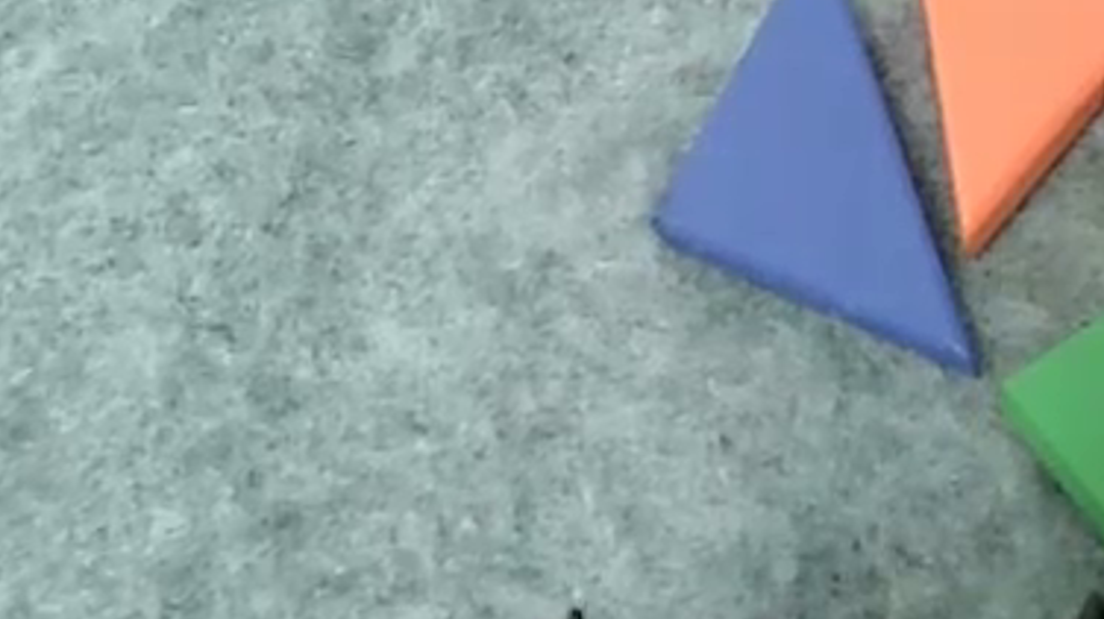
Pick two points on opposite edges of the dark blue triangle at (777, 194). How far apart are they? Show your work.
Actual size ~ 3.3 cm
Edge pixels: (663, 236), (905, 147)
Size in pixels = sqrt((905 - 663)**2 + (236 - 147)**2) = 258 px
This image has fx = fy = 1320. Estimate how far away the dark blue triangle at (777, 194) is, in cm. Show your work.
Depth = focal length * actual size / size in pixels = 1320 * 3.3 / 258 = 16.9 cm
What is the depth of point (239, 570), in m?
0.179
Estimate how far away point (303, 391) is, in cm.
18.6
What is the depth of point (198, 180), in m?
0.201
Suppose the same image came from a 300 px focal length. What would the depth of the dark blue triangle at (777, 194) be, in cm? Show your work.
Depth = focal length * actual size / size in pixels = 300 * 3.3 / 258 = 3.8 cm
